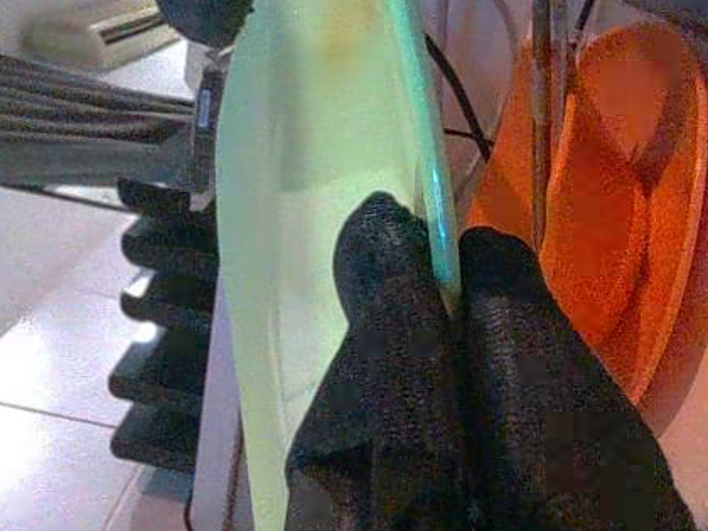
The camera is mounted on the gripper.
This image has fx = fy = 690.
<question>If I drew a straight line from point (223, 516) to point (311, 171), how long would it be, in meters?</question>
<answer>0.635</answer>
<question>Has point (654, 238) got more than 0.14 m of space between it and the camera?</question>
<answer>Yes.</answer>
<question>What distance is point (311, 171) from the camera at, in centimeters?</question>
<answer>19.9</answer>
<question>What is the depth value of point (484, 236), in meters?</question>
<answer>0.092</answer>
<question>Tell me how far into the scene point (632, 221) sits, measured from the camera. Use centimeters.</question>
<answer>29.5</answer>
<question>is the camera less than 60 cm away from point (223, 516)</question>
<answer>No.</answer>
